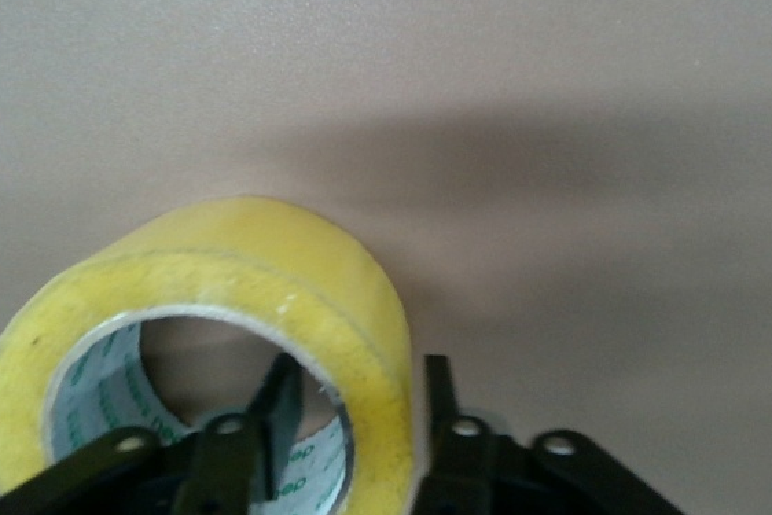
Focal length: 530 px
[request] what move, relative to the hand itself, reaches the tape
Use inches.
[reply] 0.9 inches left / 1.8 inches up / 1.3 inches back.
